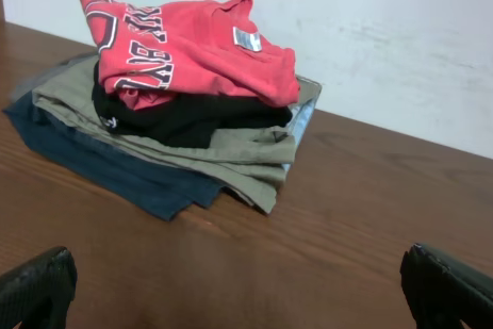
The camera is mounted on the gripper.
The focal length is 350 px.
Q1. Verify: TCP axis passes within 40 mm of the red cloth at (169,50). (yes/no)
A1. no

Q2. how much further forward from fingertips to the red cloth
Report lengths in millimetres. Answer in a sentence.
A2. The gripper's remaining advance to be level with the red cloth is 291 mm.

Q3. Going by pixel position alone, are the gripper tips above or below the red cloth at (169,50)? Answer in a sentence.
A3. In the photo, the gripper tips are below the red cloth at (169,50).

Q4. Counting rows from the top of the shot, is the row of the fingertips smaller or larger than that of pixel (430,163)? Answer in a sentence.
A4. The row number is larger for the fingertips.

